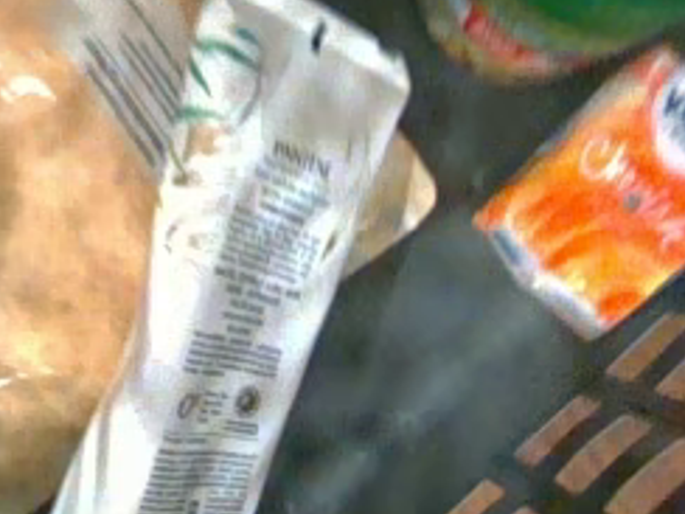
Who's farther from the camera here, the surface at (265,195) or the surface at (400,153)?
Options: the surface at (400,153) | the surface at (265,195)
the surface at (400,153)
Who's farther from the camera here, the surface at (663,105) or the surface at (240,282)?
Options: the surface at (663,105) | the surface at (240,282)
the surface at (663,105)
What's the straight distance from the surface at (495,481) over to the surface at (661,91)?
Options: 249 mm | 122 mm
122 mm
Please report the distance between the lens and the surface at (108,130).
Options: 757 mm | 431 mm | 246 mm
246 mm
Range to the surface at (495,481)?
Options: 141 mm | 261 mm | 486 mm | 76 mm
261 mm
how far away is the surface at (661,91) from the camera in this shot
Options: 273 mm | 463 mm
273 mm
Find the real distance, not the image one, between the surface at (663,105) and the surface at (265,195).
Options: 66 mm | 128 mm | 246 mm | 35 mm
128 mm
